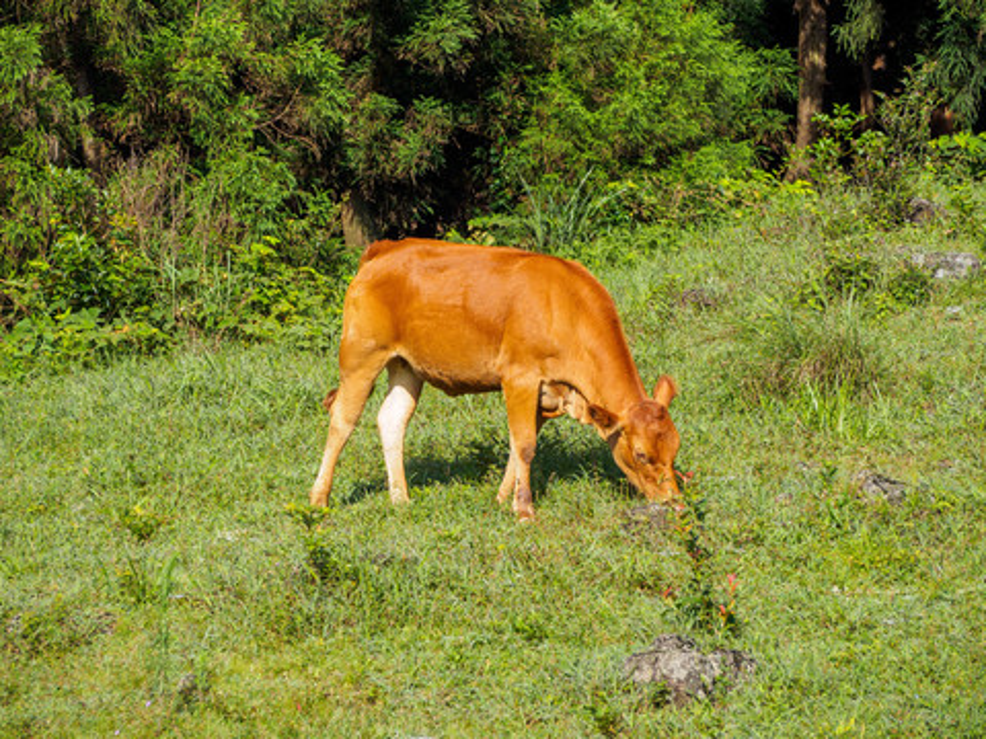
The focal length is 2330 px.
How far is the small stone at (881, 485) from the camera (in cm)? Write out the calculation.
Opposite edges: (855, 480), (905, 495)
Real size ≈ 33.1 cm
Apparent size = √((905 − 855)² + (495 − 480)²) = 52 px
Depth = focal length × real size / apparent size = 2330 × 33.1 / 52 = 1483.1 cm
